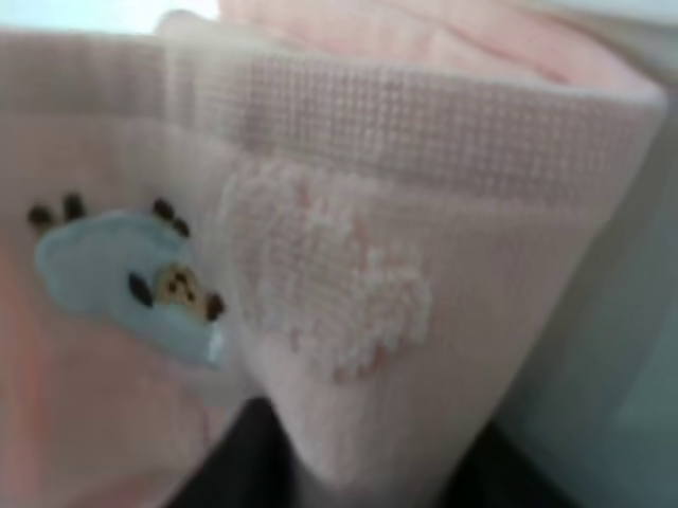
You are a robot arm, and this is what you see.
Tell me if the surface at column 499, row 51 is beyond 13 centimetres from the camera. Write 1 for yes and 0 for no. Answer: 0
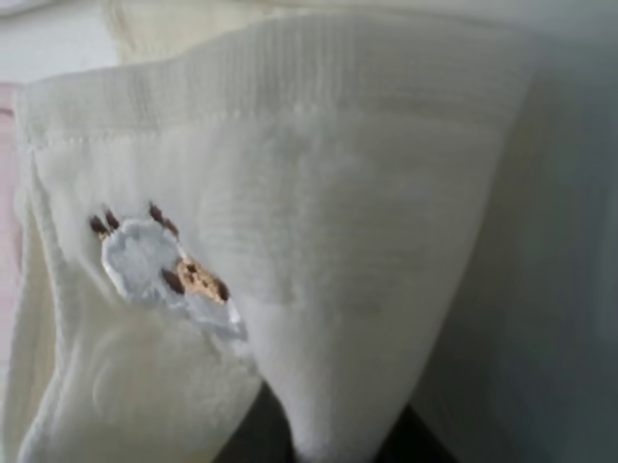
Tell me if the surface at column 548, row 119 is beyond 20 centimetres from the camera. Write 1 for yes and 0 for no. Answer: 0
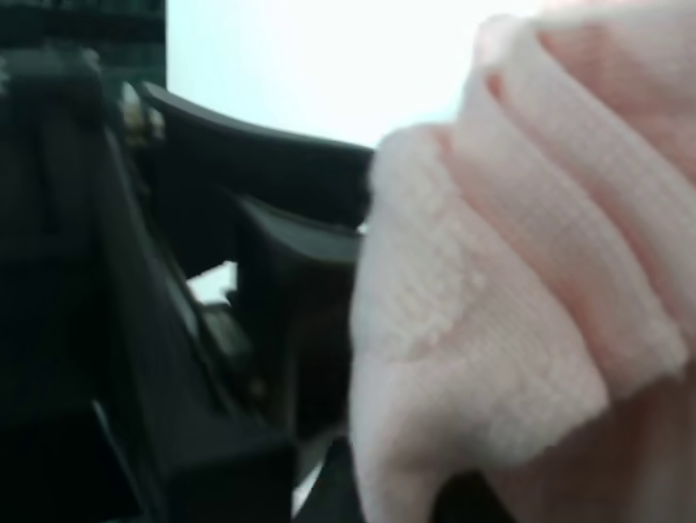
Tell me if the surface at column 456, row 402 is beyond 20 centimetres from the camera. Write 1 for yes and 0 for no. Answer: 0
